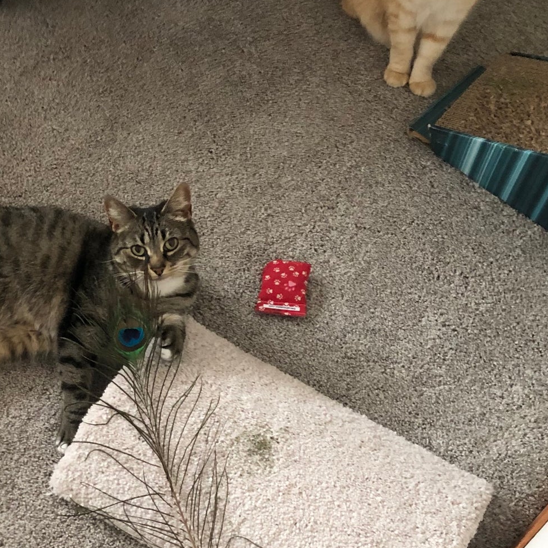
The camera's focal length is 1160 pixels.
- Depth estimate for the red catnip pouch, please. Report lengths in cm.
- 152 cm
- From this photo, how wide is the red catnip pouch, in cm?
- 6 cm
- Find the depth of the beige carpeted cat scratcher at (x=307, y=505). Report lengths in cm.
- 130 cm
